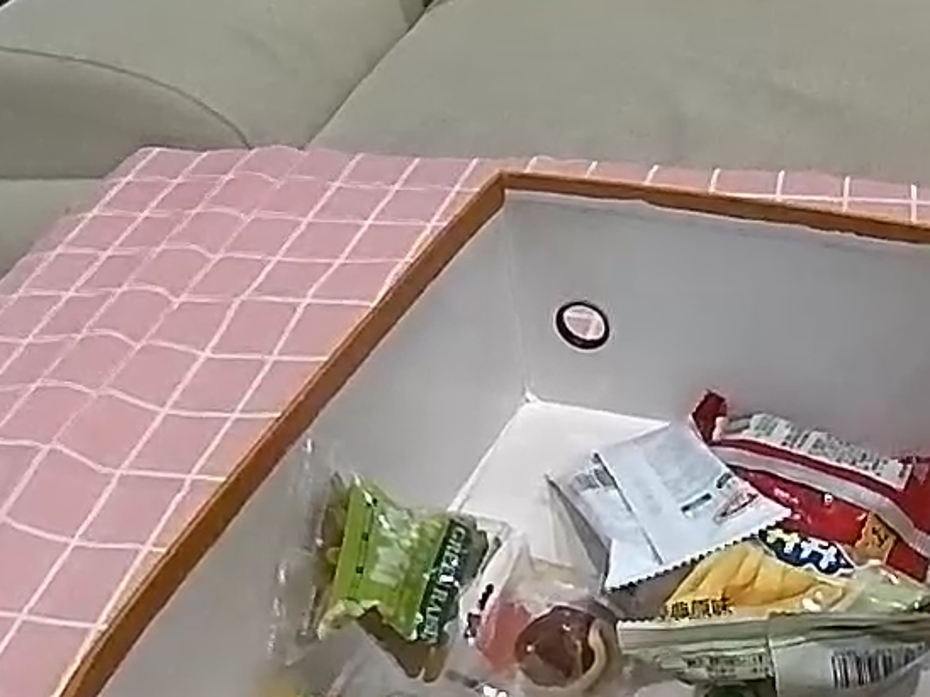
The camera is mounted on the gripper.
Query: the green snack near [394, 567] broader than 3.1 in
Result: No.
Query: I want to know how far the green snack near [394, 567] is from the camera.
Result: ~38.9 cm.
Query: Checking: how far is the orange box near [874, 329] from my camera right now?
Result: ~48.4 cm.
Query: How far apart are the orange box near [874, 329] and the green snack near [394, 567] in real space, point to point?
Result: ~21.4 cm.
